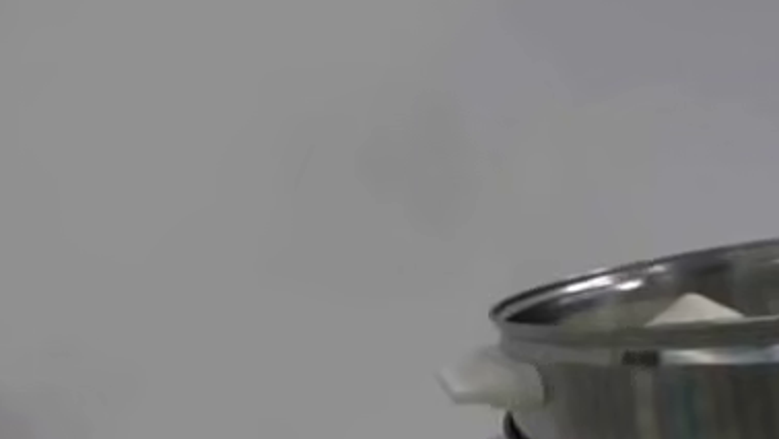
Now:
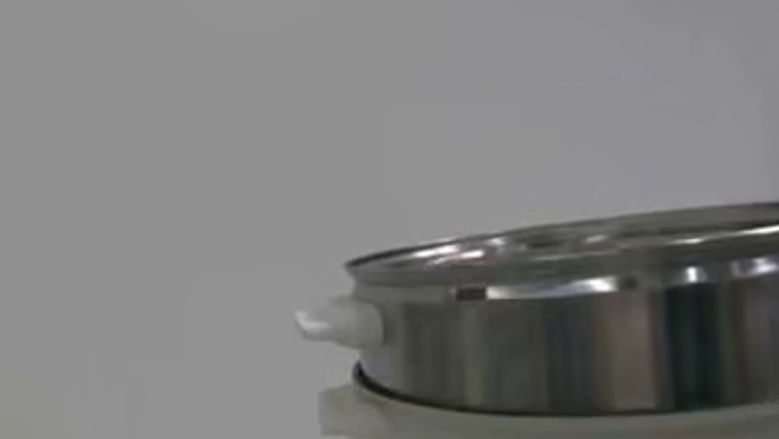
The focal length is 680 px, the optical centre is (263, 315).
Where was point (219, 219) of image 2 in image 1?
[341, 258]
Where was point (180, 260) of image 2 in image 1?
[303, 302]
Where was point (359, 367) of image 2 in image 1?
[512, 422]
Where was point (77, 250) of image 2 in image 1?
[201, 297]
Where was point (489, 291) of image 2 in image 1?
[664, 355]
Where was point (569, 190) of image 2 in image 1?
[726, 201]
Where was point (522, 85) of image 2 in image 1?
[664, 91]
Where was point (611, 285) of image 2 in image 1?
out of view
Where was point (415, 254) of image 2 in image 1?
[564, 289]
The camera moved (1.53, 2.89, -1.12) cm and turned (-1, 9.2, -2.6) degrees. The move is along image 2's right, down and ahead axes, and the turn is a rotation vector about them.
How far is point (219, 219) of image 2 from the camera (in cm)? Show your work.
In image 1: (341, 258)
Lens distortion: small
Without the rotation = (341, 258) rotated by (1, -9.2, 2.6) degrees = (234, 247)
Shift in y = 247 - 219 = 28 px
Pixels from centre = 247 - 315 = -68 px
Depth = (focal length × move down - pixels from centre × move ahead) / shift = (680 × 2.89 - (-68) × (-1.12)) / 28 = (1965.2 - 76.16) / 28 = 1889.04 / 28 = 67.5 cm
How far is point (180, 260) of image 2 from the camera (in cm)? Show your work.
In image 1: (303, 302)
Lens distortion: small
Without the rotation = (303, 302) rotated by (1, -9.2, 2.6) degrees = (194, 289)
Shift in y = 289 - 260 = 29 px
Pixels from centre = 289 - 315 = -26 px
Depth = (focal length × move down - pixels from centre × move ahead) / shift = (680 × 2.89 - (-26) × (-1.12)) / 29 = (1965.2 - 29.12) / 29 = 1936.08 / 29 = 66.8 cm
